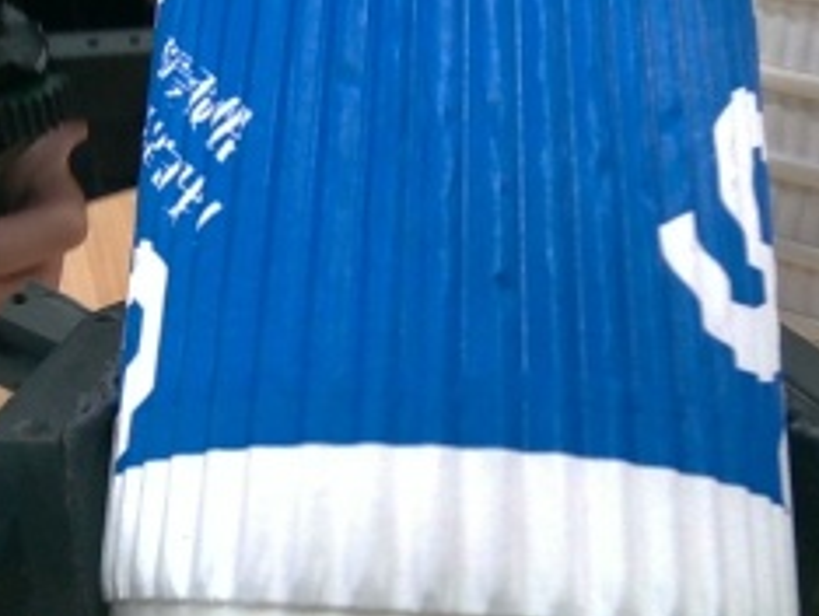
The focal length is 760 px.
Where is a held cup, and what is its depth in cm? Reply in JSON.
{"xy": [439, 285], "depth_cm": 5.6}
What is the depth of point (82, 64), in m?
0.182
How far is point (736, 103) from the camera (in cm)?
6.3
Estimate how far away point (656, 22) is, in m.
0.061
